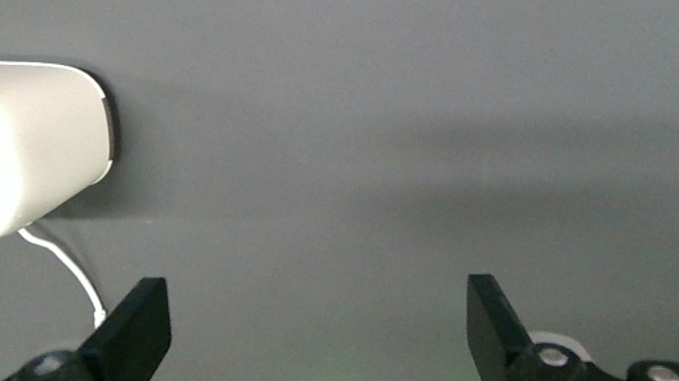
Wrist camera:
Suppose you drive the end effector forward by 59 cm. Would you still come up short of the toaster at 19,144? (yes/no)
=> no
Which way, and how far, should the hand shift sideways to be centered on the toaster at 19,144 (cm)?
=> left 26.1 cm
